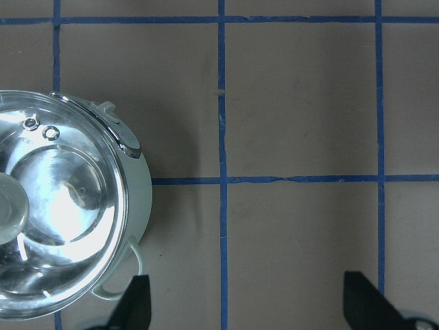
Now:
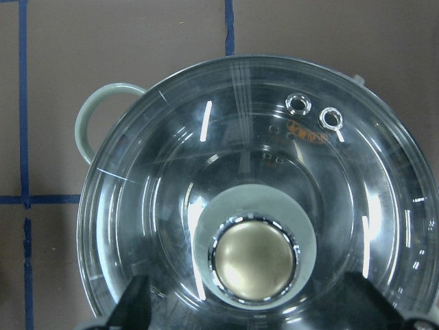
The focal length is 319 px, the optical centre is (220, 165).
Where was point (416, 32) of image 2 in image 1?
[190, 67]
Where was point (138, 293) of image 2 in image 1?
on the gripper
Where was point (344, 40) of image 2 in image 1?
[139, 71]
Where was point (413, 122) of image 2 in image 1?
[186, 132]
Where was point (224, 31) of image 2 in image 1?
[52, 59]
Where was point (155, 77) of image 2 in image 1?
out of view
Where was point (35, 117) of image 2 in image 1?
out of view
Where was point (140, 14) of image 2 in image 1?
out of view
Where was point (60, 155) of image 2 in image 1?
out of view
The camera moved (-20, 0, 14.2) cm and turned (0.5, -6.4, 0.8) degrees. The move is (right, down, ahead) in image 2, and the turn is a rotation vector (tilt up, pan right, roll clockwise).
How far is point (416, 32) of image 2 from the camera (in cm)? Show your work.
In image 1: (190, 67)
Lens distortion: small
With the camera's turn undone = (190, 67) rotated by (-0.5, 6.4, -0.8) degrees = (224, 71)
Shift in x = 224 - 416 = -192 px
Pixels from centre = 224 - 220 = 4 px
Depth = (focal length × move right - pixels from centre × move ahead) / shift = (319 × (-20) - 4 × 14.2) / (-192) = (-6380 - 56.8) / (-192) = -6436.8 / (-192) = 33.5 cm
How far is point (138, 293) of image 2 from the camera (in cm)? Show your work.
In image 1: it moves with the camera, so can't triangulate
Depth ≈ 12.8 cm
